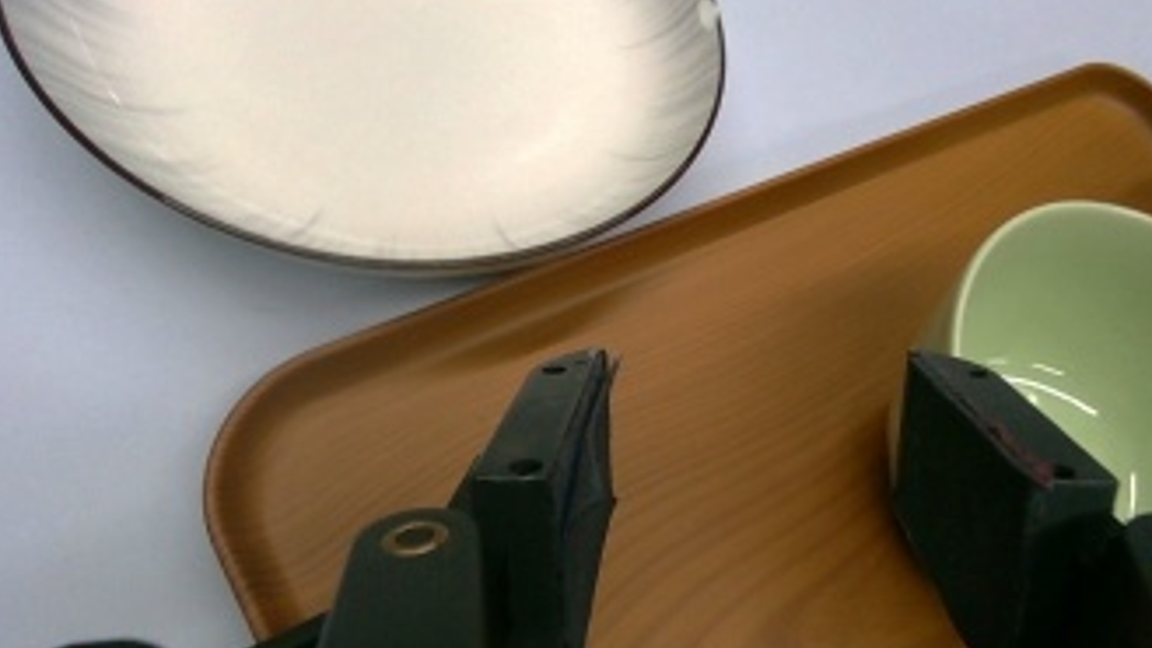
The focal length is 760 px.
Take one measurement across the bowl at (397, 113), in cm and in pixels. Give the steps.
True size ≈ 15.8 cm
Opposite edges: (54, 113), (712, 113)
Size in pixels = 712 - 54 = 658 px
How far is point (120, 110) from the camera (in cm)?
18.4
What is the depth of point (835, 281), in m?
0.247
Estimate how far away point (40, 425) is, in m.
0.166
